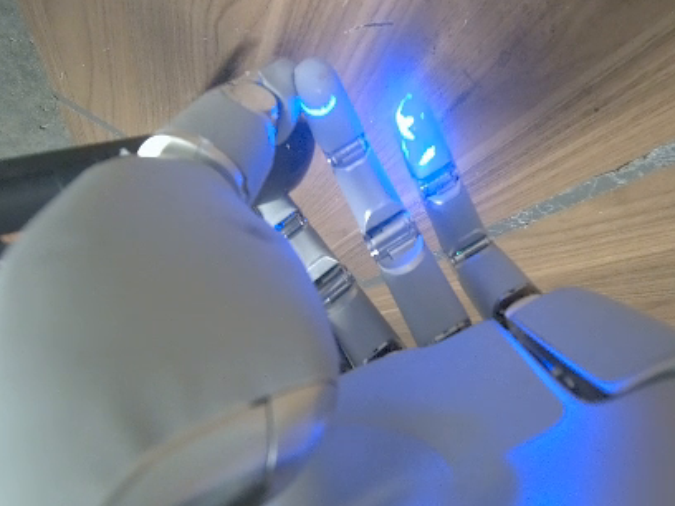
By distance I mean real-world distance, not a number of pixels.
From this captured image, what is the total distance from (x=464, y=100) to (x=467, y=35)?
0.04m

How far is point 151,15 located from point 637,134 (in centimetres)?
38.4

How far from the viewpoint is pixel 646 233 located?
0.924ft

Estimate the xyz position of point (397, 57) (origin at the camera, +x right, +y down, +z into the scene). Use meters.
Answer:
(0.044, -0.126, 0.258)

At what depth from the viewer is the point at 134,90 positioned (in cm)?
43.7

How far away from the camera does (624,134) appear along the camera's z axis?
22.6 centimetres

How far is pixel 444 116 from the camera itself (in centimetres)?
28.0

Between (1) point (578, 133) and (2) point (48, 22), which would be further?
(2) point (48, 22)

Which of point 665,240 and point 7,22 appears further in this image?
point 7,22

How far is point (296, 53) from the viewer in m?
0.30

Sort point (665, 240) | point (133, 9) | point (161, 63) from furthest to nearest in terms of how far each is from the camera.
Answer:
point (161, 63) > point (133, 9) > point (665, 240)

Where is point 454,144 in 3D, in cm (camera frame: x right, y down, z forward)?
(9.8, -8.2, 29.8)

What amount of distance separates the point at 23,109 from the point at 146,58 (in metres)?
0.50

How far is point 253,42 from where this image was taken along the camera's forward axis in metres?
0.30

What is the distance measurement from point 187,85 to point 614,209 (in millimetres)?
407

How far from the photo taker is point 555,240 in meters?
0.34

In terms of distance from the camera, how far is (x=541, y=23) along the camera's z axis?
19.9 centimetres

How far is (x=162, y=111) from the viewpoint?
0.45 metres

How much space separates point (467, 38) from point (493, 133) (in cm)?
7.2

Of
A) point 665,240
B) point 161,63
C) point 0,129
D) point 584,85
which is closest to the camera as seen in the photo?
point 584,85

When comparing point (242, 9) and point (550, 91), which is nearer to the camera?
point (550, 91)

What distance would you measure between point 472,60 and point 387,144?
10.9 centimetres

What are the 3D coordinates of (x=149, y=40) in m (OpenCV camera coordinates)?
(-0.165, -0.176, 0.359)
